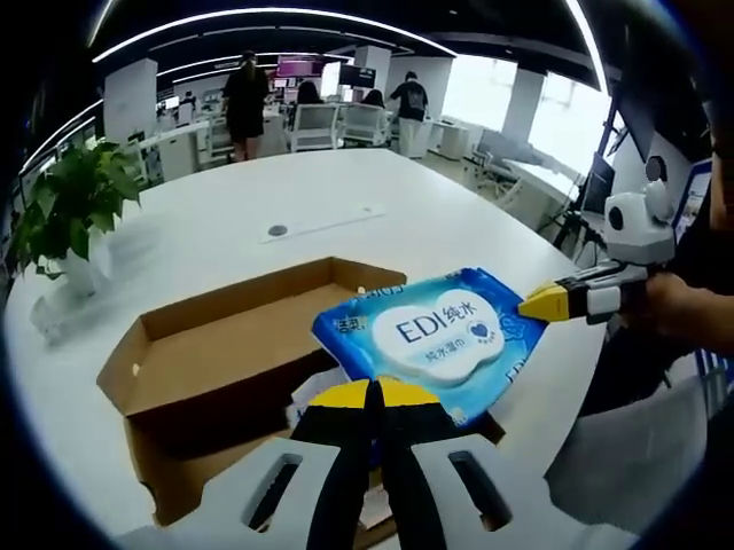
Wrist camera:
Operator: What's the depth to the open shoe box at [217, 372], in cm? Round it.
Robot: roughly 16cm
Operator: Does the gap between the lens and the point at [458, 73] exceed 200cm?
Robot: yes
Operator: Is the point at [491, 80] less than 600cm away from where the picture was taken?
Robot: yes
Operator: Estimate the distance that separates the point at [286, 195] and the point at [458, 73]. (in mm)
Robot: roughly 5800mm
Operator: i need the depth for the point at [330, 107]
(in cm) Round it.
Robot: roughly 205cm
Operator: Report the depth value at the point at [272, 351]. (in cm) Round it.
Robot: roughly 19cm
